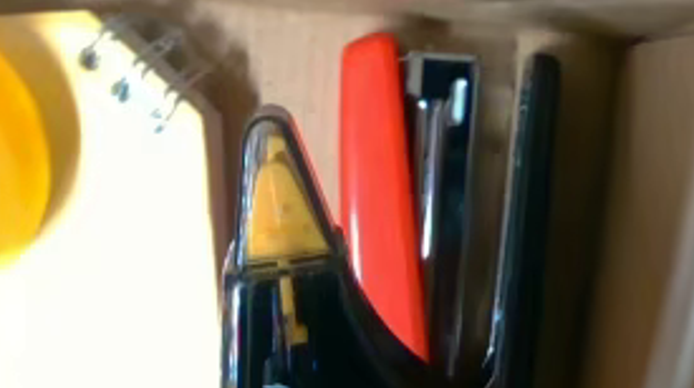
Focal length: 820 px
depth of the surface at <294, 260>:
3.1 inches
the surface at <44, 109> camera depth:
6.2 inches
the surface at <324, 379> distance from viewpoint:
3.1 inches
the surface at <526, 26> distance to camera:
6.0 inches
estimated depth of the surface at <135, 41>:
6.3 inches
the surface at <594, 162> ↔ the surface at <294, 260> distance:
3.9 inches
